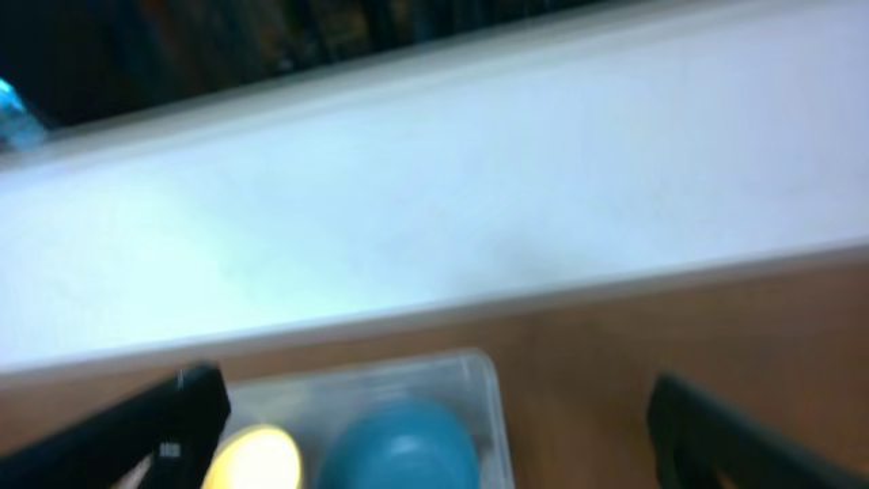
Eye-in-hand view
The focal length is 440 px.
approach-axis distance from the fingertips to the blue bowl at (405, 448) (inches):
10.7
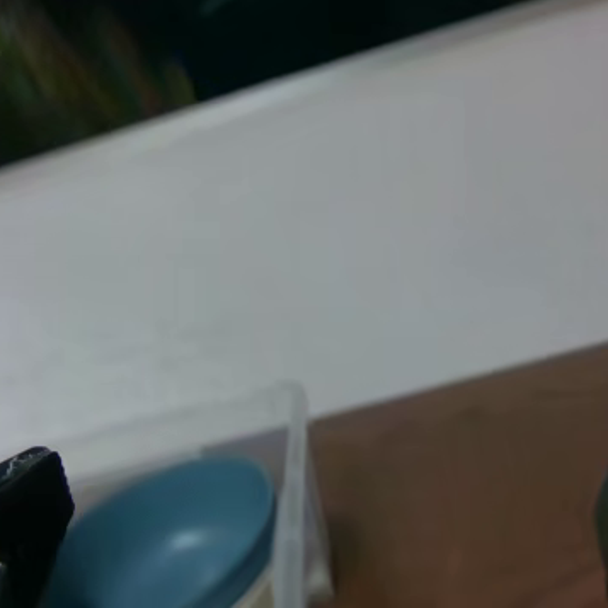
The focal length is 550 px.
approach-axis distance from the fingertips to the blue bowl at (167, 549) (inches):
8.8
